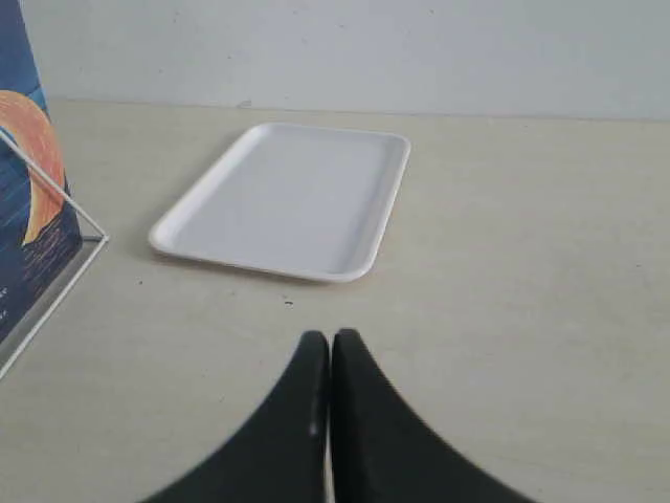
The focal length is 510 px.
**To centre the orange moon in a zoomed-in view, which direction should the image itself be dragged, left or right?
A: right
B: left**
A

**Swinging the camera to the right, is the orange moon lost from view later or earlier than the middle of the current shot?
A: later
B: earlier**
B

